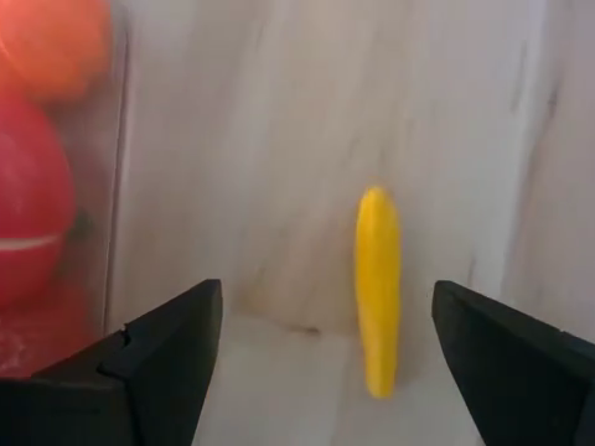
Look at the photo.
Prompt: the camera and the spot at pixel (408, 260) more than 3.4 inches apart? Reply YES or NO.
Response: YES

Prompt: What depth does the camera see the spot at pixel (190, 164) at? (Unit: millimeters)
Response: 142 millimeters

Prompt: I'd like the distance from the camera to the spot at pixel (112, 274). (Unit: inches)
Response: 5.5 inches

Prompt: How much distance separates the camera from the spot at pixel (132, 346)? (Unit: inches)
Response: 2.6 inches

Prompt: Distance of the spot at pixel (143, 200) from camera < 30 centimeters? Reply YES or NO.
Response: YES

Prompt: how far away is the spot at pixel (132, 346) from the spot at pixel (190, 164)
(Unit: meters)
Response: 0.086 meters

